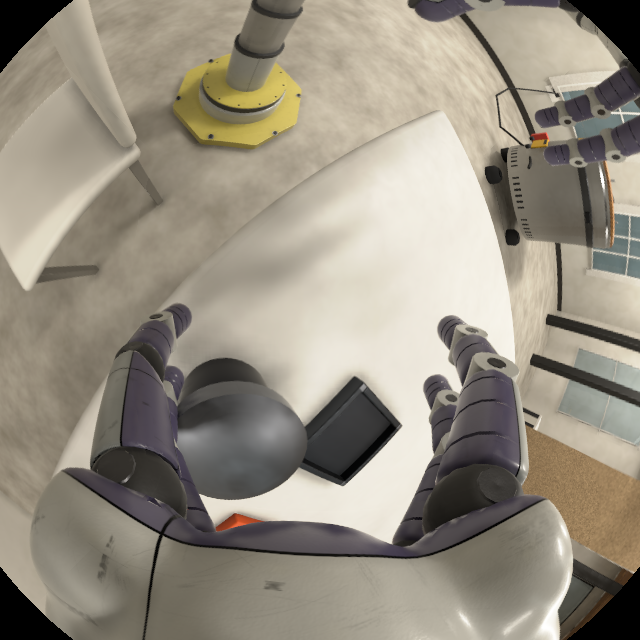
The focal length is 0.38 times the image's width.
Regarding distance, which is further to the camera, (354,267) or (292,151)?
(292,151)

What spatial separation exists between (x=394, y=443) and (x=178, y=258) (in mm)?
948

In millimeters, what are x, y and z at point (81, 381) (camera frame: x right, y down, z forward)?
(-1070, 276, 692)

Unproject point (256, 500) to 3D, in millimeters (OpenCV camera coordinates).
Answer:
(-108, 307, 326)

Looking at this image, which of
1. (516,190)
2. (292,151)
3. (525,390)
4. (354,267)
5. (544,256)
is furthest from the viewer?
(525,390)

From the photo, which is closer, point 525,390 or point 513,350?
point 513,350

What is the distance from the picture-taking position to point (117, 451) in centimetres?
4.2

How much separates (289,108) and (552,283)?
19.071 ft

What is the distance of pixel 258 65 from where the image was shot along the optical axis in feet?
1.56

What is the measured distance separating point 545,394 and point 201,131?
641.8cm

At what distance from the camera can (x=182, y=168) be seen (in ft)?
2.42

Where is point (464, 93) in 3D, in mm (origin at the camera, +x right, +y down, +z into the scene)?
(1427, -2236, 1339)

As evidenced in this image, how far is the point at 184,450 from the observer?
0.498 ft

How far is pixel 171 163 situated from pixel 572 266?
6.75 m

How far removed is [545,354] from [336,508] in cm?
638.1

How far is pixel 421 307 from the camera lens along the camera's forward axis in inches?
15.21

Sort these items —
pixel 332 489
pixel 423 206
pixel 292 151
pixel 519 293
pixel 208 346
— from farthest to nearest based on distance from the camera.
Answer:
pixel 519 293, pixel 292 151, pixel 332 489, pixel 423 206, pixel 208 346

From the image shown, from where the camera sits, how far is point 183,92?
0.59m

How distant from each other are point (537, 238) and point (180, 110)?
2895 mm

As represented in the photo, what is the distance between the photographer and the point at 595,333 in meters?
2.47

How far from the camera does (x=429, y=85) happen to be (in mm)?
1149

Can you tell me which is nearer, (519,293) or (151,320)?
(151,320)

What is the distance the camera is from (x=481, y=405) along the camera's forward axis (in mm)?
72
